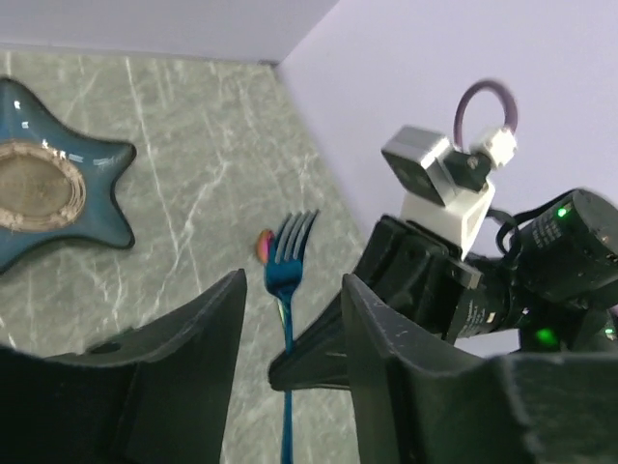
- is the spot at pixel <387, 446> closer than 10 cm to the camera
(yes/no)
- Yes.
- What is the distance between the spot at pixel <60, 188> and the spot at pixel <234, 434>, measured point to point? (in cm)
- Measured point to point, the spot at pixel <60, 188> and the spot at pixel <234, 434> are 35.0 cm apart.
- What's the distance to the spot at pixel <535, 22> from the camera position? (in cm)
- The camera sees the spot at pixel <535, 22> at a depth of 56.3 cm.
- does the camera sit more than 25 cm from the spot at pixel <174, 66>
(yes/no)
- Yes.
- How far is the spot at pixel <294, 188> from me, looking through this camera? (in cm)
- The depth of the spot at pixel <294, 188> is 70.5 cm.
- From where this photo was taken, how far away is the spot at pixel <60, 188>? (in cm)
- Relative to the camera, the spot at pixel <60, 188> sits at a depth of 41.7 cm.
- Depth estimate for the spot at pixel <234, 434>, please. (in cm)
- Seen from the camera, the spot at pixel <234, 434> lies at a depth of 45.4 cm.
